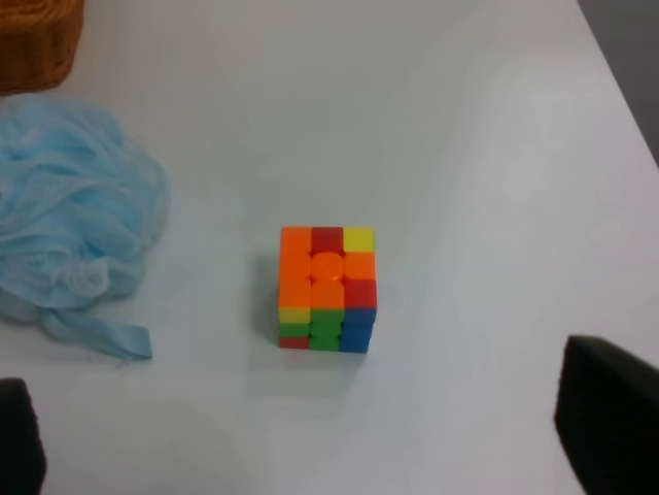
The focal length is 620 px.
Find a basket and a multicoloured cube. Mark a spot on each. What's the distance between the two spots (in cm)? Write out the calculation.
Basket: at (39, 30), depth ≈ 37.3 cm
Multicoloured cube: at (327, 293), depth ≈ 29.8 cm
Gap across the image ≈ 22.6 cm
Depth gap = 37.3 - 29.8 = 7.5 cm
Distance = √(gap across the image² + depth gap²) = √(22.6² + 7.5²) = 23.8 cm
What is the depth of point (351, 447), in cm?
30.4
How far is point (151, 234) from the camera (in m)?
0.357
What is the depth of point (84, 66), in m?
0.442
